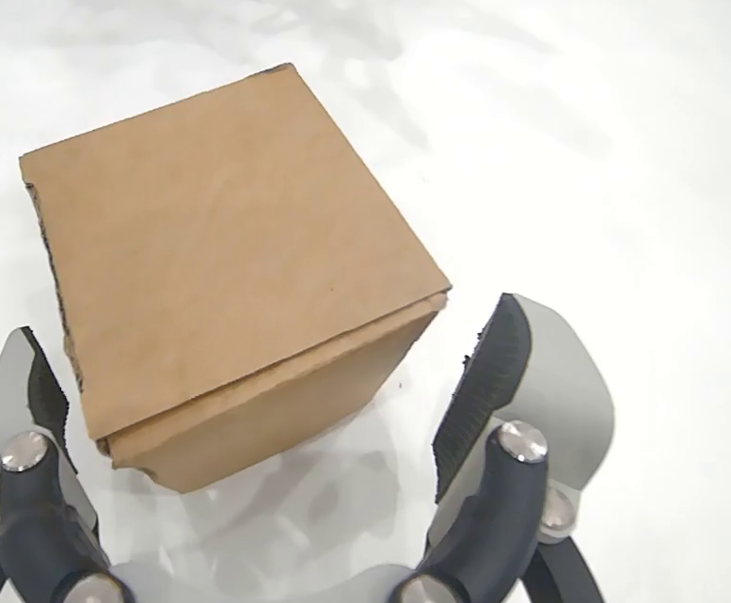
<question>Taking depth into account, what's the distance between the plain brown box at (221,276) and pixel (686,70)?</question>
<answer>approximately 34 cm</answer>
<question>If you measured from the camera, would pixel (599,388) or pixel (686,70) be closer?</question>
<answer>pixel (599,388)</answer>
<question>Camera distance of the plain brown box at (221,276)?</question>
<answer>approximately 10 cm</answer>
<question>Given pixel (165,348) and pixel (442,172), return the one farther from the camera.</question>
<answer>pixel (442,172)</answer>
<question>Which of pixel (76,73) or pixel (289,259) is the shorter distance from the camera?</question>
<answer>pixel (289,259)</answer>
